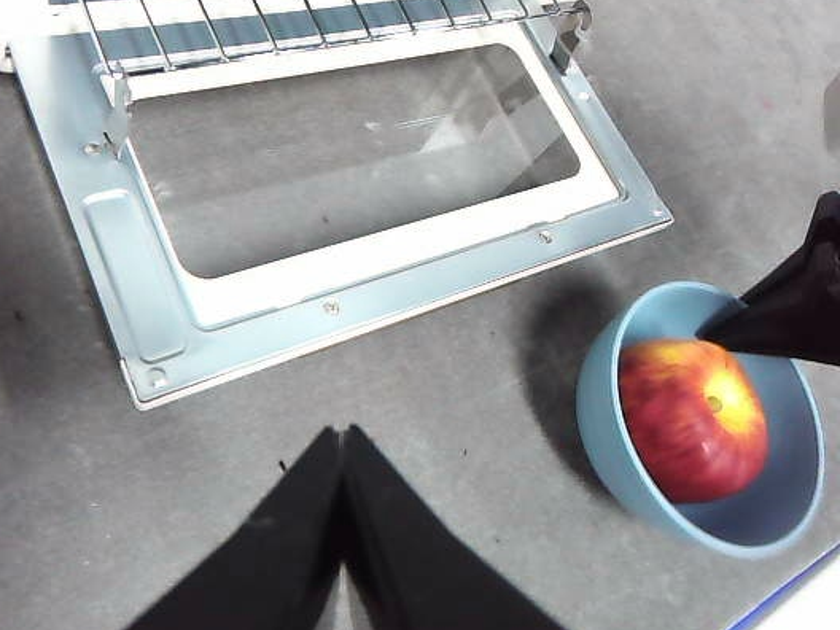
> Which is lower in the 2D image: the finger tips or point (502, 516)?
Point (502, 516) is lower in the 2D image.
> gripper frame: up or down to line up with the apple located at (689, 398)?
In the gripper's frame, the vertical direction toward the apple located at (689, 398) is down.
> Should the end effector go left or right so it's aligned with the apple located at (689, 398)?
Confirmed: right.
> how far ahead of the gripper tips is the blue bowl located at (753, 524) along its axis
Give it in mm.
Still 150 millimetres.
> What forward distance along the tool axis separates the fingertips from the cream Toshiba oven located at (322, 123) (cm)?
Roughly 29.2 centimetres ahead of the tips.
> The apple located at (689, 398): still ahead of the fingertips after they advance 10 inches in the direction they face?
no
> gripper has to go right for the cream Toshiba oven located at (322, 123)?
no
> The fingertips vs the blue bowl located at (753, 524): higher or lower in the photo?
The fingertips are higher in the photo.
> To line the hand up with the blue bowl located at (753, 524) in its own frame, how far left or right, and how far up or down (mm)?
Aligning the claw with the blue bowl located at (753, 524) in the gripper's own frame takes 176 millimetres to the right and 141 millimetres down.
